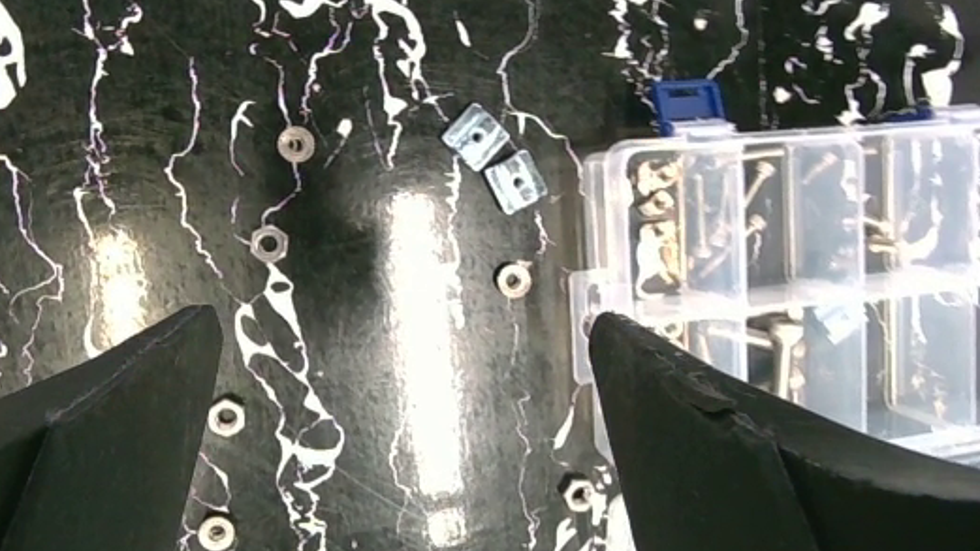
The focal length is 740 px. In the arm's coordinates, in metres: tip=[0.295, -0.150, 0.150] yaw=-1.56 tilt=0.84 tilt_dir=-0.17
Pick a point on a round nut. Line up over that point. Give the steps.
Round nut: pixel (296, 143)
Spot straight below the gripper: (339, 269)
Gap right in the picture ≈ -0.016 m
Gap up in the picture ≈ 0.048 m
Picture right, in the arm's axes = (cos(yaw), sin(yaw)) = (cos(-1.56), sin(-1.56)) = (0.011, -1.000)
Picture up, in the arm's axes = (-sin(yaw), cos(yaw)) = (1.000, 0.011)
Move = gap right × picture right + gap up × picture up = -0.016 × (0.011, -1.000) + 0.048 × (1.000, 0.011) = (0.048, 0.017) m
New position = tip + move = (0.295, -0.150) + (0.048, 0.017) = (0.343, -0.133) m
Length of the move = √(0.048² + 0.017²) = 0.051 m
Lined up before moving (within 0.02 m)? 0.051 ≥ 0.02, so no
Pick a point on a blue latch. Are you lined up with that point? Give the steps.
Blue latch: pixel (681, 98)
Spot straight below the gripper: (339, 269)
Gap right in the picture ≈ 0.132 m
Gap up in the picture ≈ 0.068 m
Picture right, in the arm's axes = (cos(yaw), sin(yaw)) = (cos(-1.56), sin(-1.56)) = (0.011, -1.000)
Picture up, in the arm's axes = (-sin(yaw), cos(yaw)) = (1.000, 0.011)
Move = gap right × picture right + gap up × picture up = 0.132 × (0.011, -1.000) + 0.068 × (1.000, 0.011) = (0.069, -0.131) m
New position = tip + move = (0.295, -0.150) + (0.069, -0.131) = (0.364, -0.281) m
Length of the move = √(0.069² + (-0.131)²) = 0.148 m
Lined up (within 0.02 m)? 0.148 ≥ 0.02, so no
